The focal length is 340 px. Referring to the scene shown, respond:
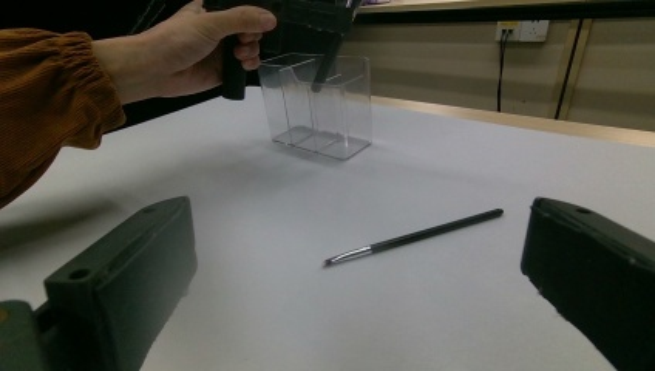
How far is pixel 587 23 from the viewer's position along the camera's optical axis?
3.768ft

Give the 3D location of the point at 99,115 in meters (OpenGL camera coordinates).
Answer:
(-0.197, 0.060, -0.289)

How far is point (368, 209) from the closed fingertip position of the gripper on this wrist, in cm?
18.6

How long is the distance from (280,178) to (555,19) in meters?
0.97

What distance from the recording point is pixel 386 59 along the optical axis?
1640 mm

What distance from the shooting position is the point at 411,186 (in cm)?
32.0

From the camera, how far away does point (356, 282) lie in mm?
226

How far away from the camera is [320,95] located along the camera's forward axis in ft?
1.15

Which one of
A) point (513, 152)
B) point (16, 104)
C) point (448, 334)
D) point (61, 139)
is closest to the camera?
point (448, 334)

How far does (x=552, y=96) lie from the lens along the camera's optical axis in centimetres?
130.8

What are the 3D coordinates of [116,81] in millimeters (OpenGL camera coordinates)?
(-187, 92, -296)

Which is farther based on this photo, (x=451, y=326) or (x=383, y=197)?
(x=383, y=197)

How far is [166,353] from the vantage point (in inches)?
7.64

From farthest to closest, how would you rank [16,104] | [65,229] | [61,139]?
[65,229] > [61,139] > [16,104]

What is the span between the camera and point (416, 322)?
19.4 centimetres

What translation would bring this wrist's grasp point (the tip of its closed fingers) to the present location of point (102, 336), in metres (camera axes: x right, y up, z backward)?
(-0.046, -0.019, 0.057)

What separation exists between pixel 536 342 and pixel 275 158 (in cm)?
30.8

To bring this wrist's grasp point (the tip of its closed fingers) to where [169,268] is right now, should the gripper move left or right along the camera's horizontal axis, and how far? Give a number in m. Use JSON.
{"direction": "left", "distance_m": 0.044}

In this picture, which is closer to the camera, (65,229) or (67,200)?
(65,229)

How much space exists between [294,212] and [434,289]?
0.457ft

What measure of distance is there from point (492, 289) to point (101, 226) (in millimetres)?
335

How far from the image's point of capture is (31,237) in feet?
1.02

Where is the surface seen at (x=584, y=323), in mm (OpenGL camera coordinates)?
(58, -31, -75)

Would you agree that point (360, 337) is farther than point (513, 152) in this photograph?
No

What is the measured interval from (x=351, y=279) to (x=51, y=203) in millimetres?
348

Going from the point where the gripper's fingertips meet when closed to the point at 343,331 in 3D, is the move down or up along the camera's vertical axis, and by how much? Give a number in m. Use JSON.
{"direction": "down", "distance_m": 0.078}

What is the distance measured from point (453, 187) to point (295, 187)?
0.497ft
